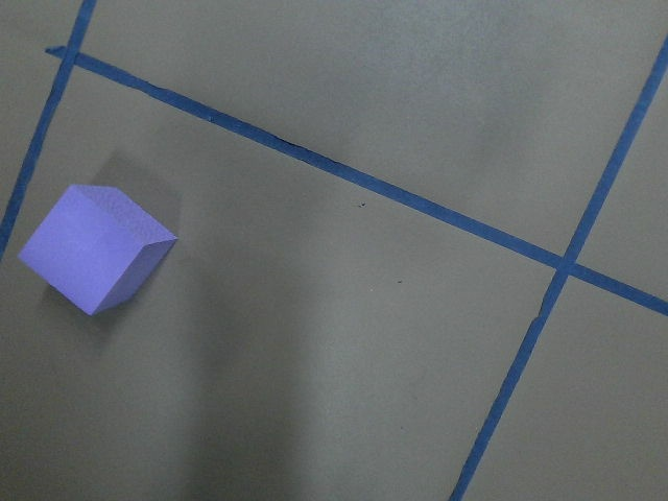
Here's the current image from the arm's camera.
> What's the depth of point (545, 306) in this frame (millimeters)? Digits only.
364
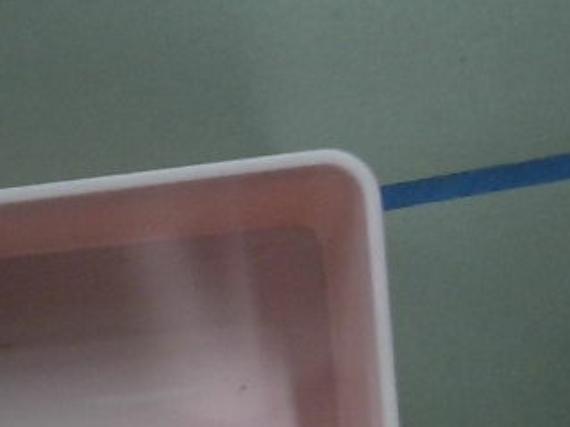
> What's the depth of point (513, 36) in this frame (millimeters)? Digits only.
341
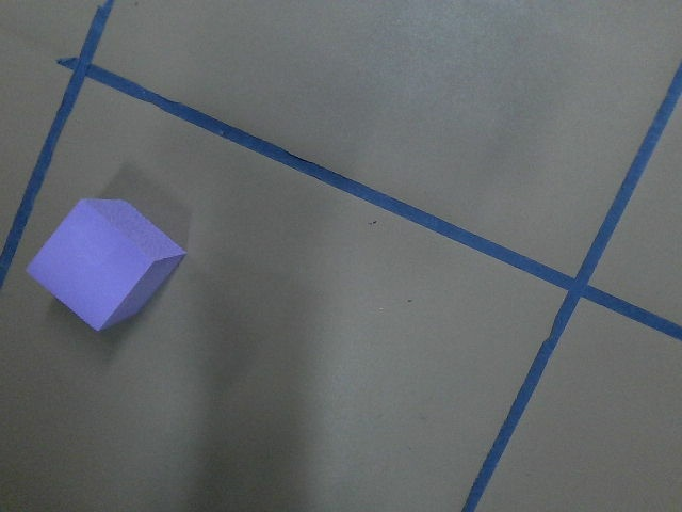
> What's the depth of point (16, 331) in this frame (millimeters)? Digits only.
375
